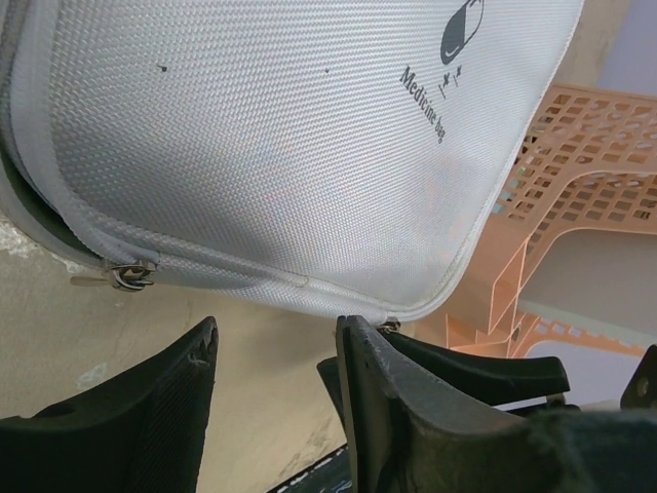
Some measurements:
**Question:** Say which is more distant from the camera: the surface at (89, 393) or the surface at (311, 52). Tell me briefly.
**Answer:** The surface at (311, 52), I'd say.

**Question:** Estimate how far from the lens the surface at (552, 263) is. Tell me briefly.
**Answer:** Somewhere near 50.5 cm.

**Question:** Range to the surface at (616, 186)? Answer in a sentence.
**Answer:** The surface at (616, 186) sits about 53.6 cm away.

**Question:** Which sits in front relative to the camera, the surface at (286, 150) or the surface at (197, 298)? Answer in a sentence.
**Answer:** That would be the surface at (286, 150).

